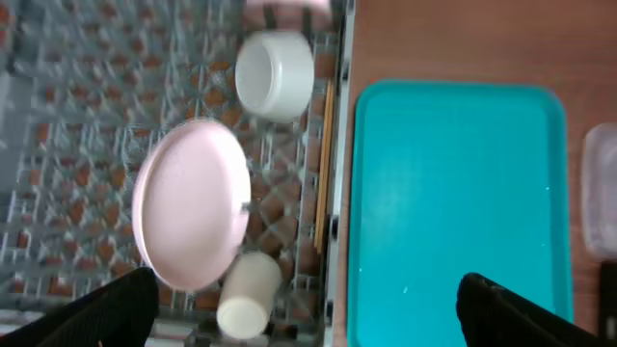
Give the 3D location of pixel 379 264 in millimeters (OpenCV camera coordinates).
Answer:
(99, 128, 446)

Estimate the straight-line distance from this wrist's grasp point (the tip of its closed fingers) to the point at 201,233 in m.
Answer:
0.291

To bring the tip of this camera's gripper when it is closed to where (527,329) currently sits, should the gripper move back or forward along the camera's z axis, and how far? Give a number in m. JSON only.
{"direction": "back", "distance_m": 0.029}

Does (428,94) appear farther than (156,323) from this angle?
Yes

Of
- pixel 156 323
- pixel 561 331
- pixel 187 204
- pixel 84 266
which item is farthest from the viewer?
pixel 84 266

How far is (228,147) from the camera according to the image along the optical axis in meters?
0.389

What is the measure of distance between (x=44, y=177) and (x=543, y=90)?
0.739 meters

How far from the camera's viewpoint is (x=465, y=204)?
45.3cm

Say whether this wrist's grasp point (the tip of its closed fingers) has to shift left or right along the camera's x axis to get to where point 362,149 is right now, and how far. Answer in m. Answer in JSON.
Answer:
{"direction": "right", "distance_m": 0.080}

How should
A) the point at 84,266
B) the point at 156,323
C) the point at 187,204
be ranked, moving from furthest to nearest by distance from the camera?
1. the point at 84,266
2. the point at 156,323
3. the point at 187,204

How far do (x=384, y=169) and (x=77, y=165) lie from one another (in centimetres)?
44.8

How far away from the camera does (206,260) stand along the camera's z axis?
36.3 cm

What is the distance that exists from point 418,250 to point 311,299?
0.547 feet

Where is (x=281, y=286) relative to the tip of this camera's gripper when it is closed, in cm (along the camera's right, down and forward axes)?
(-3.6, 11.6, 32.3)

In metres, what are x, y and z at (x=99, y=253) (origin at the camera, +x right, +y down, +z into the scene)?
(-0.297, 0.112, 0.439)

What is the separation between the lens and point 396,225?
452mm

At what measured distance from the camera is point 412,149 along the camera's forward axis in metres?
0.464

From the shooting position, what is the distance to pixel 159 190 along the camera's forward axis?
0.304m

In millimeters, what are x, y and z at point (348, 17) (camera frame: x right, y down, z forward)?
(48, -193, 384)

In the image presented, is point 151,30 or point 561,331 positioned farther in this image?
point 151,30

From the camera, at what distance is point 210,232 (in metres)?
0.371

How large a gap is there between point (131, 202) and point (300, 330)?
0.976 ft

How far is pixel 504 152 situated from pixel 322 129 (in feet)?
0.892

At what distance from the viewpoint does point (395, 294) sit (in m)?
0.441

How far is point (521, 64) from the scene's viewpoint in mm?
480

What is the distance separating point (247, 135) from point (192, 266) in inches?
7.94
